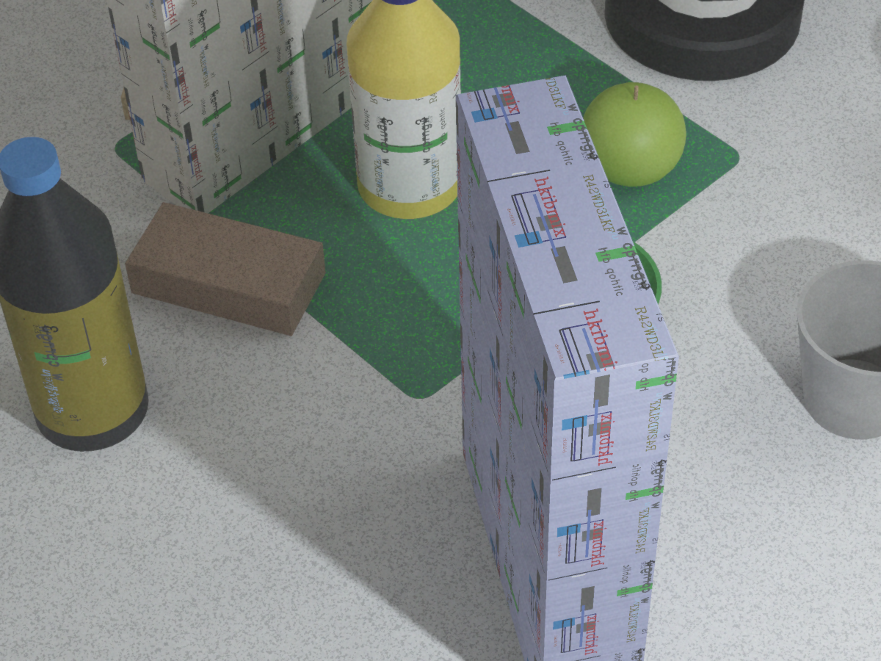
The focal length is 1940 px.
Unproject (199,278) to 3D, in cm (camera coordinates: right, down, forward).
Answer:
(-14.7, -3.1, 118.0)

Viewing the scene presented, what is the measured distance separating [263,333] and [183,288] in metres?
0.056

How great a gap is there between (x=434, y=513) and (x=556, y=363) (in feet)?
1.033

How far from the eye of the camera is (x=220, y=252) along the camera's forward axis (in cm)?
119.4

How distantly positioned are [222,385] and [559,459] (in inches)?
14.61

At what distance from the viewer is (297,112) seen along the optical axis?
1.271 m

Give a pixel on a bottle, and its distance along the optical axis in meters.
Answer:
(66, 305), 1.037 meters

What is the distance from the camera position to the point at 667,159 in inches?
48.37

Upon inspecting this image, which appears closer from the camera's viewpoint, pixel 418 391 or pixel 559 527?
pixel 559 527

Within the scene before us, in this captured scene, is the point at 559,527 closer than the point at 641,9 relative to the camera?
Yes

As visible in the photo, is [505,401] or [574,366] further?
[505,401]

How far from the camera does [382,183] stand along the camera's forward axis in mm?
1230

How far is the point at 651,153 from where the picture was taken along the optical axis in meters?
1.221

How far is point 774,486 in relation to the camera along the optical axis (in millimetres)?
1108

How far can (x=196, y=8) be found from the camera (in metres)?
1.138

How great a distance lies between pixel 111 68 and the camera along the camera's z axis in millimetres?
1347

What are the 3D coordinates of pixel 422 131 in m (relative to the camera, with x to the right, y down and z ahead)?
(-0.011, -0.122, 1.192)

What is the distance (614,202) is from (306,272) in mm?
358
